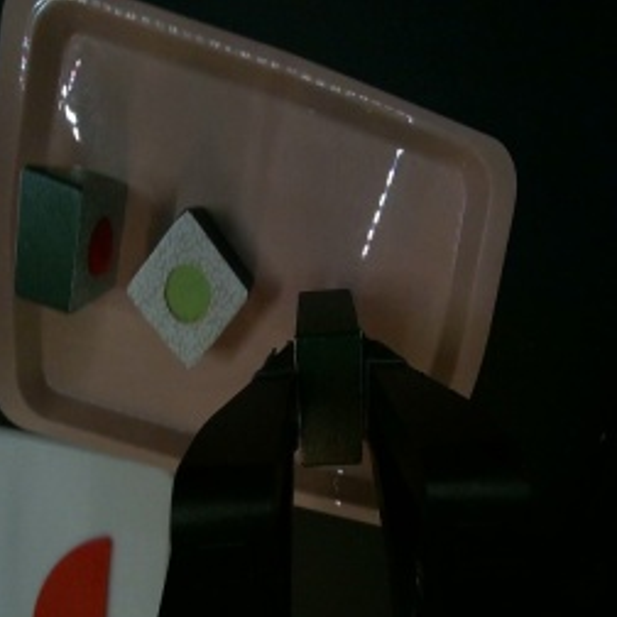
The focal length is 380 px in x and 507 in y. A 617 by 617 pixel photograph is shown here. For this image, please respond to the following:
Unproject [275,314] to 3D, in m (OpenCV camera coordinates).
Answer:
(-0.015, 0.002, 0.179)

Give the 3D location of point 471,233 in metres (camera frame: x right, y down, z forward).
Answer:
(0.072, -0.025, 0.169)

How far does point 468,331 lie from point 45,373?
0.20 meters

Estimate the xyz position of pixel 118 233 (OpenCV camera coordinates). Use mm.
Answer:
(-84, -25, 168)

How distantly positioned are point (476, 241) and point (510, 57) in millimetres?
58

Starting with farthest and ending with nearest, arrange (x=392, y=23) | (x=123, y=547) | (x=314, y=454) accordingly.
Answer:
(x=123, y=547)
(x=392, y=23)
(x=314, y=454)

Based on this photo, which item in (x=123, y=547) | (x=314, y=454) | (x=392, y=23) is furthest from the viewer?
(x=123, y=547)

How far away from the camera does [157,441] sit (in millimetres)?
185

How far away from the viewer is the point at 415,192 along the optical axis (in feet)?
0.55

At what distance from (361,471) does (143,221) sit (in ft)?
0.46

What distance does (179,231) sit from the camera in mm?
152

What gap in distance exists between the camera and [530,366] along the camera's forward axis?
184mm

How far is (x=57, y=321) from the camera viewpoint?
0.18 m

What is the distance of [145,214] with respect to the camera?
17.1 centimetres

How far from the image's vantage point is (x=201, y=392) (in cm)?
18.8

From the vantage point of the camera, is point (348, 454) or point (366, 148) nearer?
point (348, 454)

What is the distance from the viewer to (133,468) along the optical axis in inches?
7.69

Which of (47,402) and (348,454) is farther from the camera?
(47,402)

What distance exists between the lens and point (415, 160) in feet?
0.54

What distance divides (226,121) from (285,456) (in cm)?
11.7

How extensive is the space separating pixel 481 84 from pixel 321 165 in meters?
0.07

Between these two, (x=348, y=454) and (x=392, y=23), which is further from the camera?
(x=392, y=23)

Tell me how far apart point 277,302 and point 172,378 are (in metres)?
0.06
